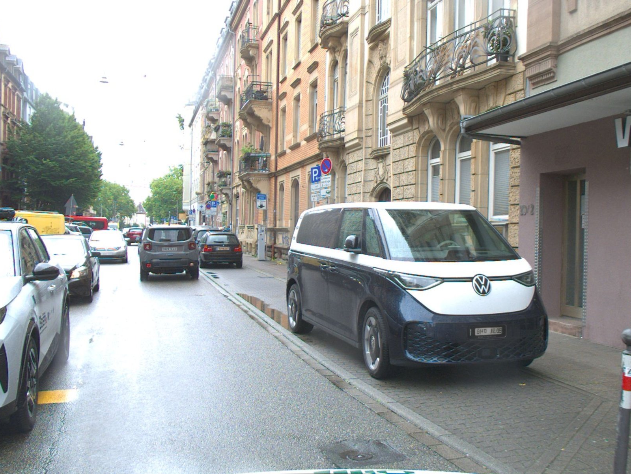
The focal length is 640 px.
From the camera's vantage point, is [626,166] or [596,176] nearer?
[626,166]

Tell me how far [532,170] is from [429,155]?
4.95 m

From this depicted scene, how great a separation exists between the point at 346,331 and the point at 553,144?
462 centimetres

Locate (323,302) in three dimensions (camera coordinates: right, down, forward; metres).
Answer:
(0.12, 0.84, 8.58)

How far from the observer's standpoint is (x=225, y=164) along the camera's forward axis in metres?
53.3

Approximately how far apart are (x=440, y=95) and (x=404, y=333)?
7.68m

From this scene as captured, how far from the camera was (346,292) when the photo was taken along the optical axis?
769cm

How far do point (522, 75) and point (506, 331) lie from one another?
596 cm

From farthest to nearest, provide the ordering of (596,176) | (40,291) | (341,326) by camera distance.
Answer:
(596,176) → (341,326) → (40,291)

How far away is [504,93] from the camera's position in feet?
37.4

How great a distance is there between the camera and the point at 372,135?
735 inches

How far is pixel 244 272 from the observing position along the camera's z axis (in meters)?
23.1

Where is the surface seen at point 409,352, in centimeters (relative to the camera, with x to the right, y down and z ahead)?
(93, 109, 631)

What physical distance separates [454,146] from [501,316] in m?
7.93

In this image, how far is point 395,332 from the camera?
6493 mm

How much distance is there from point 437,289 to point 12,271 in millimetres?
4185

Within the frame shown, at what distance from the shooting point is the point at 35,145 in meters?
63.0

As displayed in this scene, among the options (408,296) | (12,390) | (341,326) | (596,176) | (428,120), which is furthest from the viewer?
(428,120)

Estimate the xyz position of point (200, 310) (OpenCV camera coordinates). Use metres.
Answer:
(-2.27, 1.38, 12.70)

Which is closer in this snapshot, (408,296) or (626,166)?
(408,296)

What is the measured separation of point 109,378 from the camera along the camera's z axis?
22.3ft

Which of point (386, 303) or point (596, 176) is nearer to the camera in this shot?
point (386, 303)

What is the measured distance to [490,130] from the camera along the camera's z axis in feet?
33.0
